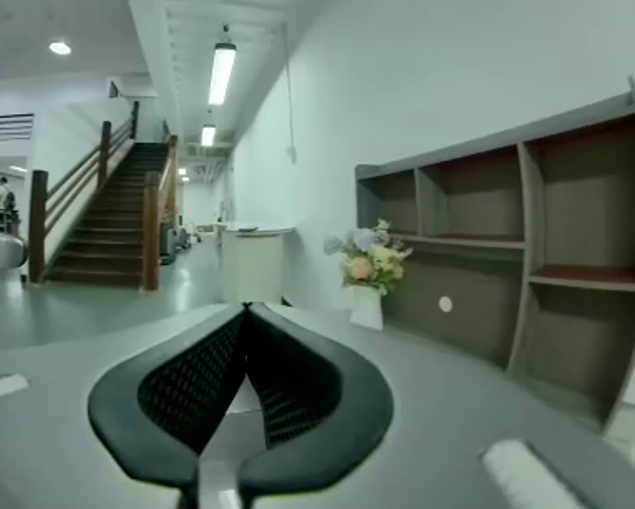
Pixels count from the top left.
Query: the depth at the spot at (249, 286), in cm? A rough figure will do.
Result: ~154 cm
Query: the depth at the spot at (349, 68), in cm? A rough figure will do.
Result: ~106 cm
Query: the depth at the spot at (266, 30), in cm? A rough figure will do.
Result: ~171 cm
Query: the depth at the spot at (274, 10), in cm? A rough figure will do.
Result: ~147 cm
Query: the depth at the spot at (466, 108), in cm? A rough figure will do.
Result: ~64 cm
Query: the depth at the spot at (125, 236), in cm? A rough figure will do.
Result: ~266 cm
